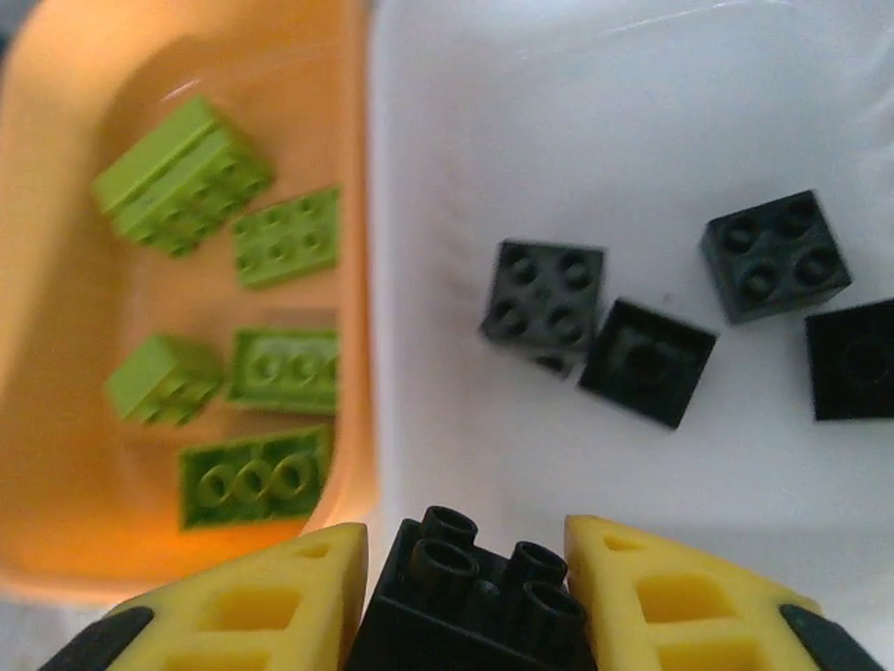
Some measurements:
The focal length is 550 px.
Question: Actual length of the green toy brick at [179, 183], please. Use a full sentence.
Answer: Judging from the image, the green toy brick at [179, 183] is about 6.7 cm long.

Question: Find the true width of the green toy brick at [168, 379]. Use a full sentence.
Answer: To fit around the green toy brick at [168, 379], the fingers should spread 4.0 cm.

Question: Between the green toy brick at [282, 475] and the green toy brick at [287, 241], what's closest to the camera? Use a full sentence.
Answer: In this photo, of the green toy brick at [282, 475] and the green toy brick at [287, 241], the one closer to the camera is the green toy brick at [282, 475].

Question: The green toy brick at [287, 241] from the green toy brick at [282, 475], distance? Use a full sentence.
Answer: The direct distance between the green toy brick at [287, 241] and the green toy brick at [282, 475] works out to 9.6 cm.

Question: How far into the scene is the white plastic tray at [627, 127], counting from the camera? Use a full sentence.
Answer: The white plastic tray at [627, 127] sits 20.5 cm from the camera.

